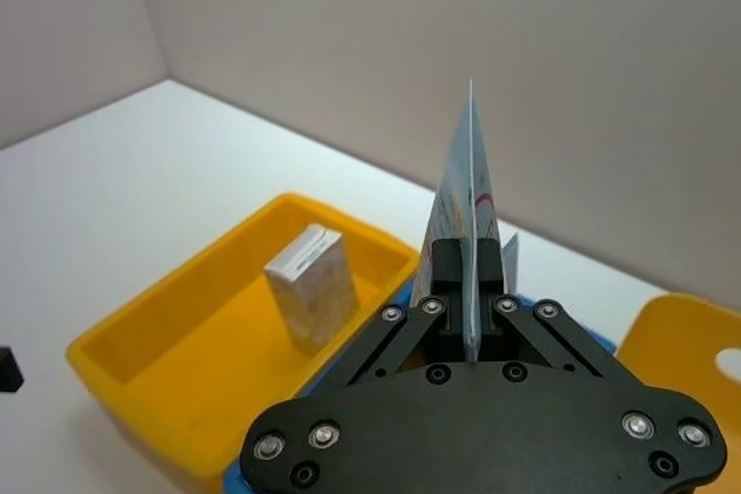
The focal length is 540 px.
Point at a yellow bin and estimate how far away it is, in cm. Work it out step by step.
Position in the image: (188, 362)
Edges: (133, 432), (331, 207)
Size in pixels = sqrt((331 - 133)^2 + (432 - 207)^2) = 300 px
Actual size: about 24.3 cm
Depth = focal length * actual size / size in pixels = 540 * 24.3 / 300 = 43.7 cm
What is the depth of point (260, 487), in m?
0.100
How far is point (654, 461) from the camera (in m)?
0.101
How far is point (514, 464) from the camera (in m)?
0.099
